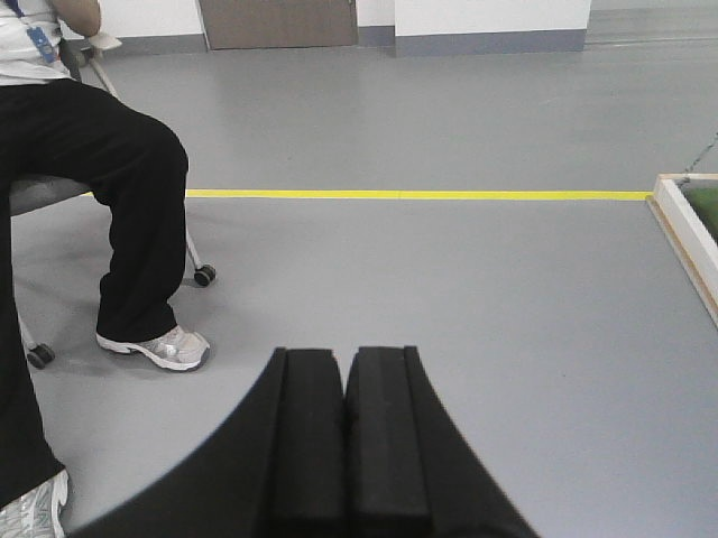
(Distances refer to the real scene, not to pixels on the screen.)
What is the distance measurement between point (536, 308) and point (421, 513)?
138.0cm

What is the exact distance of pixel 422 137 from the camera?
2244 millimetres

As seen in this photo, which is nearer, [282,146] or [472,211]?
[472,211]

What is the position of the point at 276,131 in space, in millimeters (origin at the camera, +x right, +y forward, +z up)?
(-314, 2407, 480)

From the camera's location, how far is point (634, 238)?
1.578m

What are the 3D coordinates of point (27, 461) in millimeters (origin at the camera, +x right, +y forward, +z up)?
(-572, 991, -390)

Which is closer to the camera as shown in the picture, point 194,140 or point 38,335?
point 38,335

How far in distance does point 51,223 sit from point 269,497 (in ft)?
6.821

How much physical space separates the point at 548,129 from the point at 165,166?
1.581m

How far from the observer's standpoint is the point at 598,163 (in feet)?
6.417

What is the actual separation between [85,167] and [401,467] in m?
1.228

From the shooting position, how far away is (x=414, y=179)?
6.458 feet

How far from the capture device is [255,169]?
212.8cm

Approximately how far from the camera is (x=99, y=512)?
3.362 ft

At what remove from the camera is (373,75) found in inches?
113.72

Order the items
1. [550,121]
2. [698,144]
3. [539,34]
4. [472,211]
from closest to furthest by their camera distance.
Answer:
[472,211], [698,144], [550,121], [539,34]

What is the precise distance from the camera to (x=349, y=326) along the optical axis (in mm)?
1379

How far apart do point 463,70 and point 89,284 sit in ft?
6.745

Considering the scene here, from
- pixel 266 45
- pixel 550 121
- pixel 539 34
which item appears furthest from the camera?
pixel 266 45

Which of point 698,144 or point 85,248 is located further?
point 698,144

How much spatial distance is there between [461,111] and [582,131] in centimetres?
50.4

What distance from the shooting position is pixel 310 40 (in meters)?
3.351

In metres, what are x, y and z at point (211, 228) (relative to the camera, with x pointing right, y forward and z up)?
(-0.447, 1.805, 0.046)
